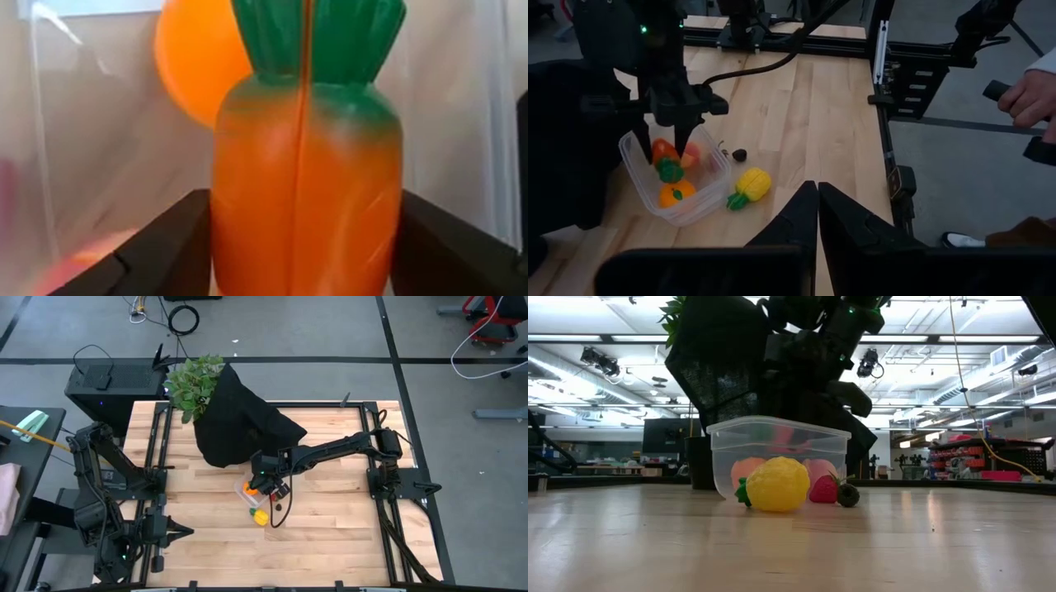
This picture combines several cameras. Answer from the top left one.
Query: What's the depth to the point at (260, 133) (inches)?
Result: 3 inches.
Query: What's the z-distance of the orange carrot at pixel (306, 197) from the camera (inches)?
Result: 3 inches.
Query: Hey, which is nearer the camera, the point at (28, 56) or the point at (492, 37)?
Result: The point at (28, 56).
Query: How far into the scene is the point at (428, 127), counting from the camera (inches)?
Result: 9 inches.
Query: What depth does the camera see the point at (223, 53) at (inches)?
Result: 5 inches.
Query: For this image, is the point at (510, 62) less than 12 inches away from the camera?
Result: Yep.
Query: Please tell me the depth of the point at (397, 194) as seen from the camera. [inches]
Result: 4 inches.
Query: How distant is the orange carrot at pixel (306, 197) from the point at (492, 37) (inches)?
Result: 7 inches.
